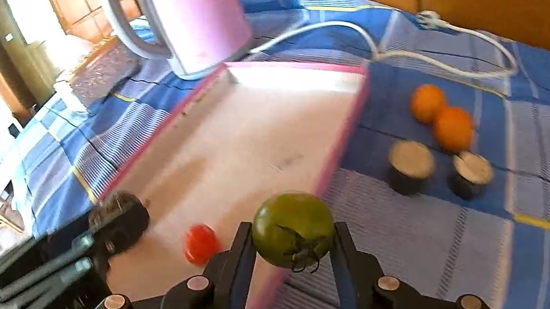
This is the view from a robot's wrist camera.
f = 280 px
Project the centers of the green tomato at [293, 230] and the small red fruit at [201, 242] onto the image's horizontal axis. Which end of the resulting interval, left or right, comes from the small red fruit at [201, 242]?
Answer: left
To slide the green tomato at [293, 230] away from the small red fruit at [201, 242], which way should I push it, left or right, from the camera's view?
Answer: right
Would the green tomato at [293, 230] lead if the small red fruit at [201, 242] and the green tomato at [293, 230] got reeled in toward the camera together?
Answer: yes
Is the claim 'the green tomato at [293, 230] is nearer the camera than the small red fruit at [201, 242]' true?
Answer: yes
